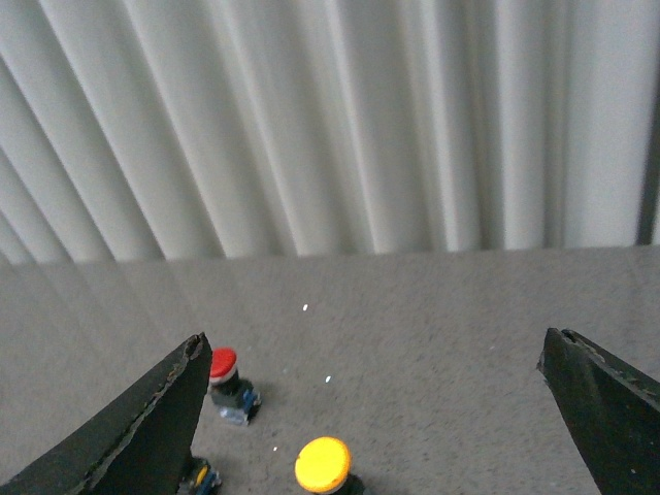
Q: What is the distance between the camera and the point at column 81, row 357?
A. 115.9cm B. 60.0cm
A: B. 60.0cm
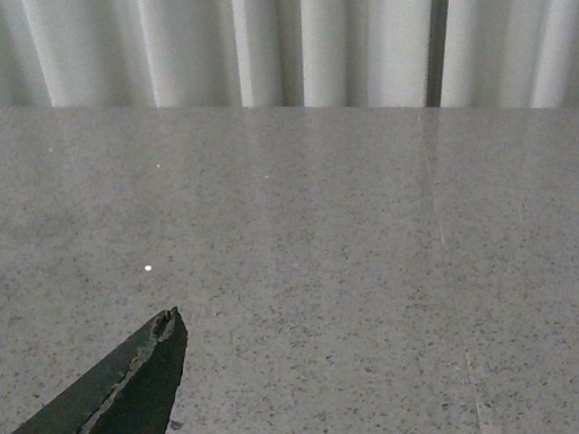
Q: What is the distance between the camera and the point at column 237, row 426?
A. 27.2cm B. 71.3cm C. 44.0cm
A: A. 27.2cm
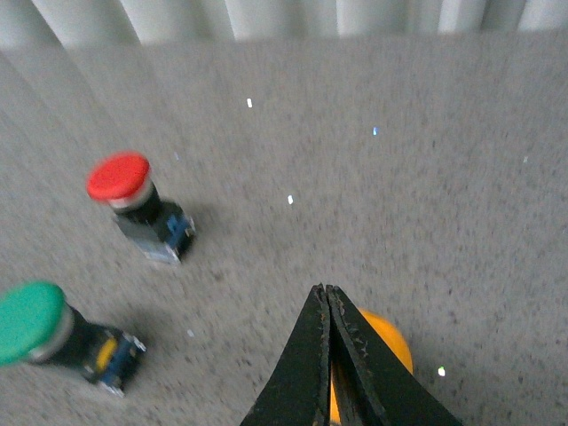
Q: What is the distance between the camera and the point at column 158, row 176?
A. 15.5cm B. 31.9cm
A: B. 31.9cm
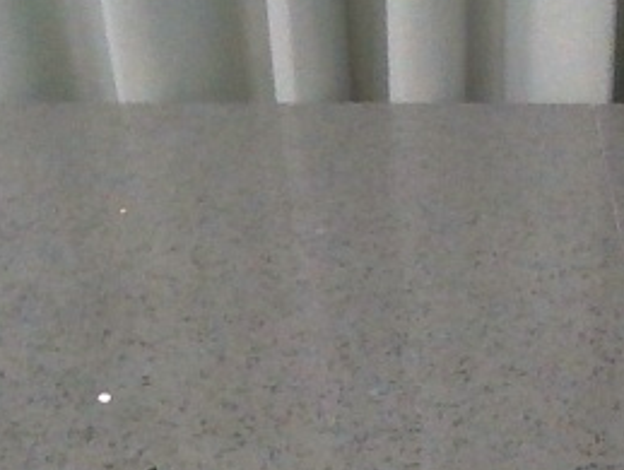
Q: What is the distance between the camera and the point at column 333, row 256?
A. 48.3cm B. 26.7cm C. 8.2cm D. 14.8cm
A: A. 48.3cm
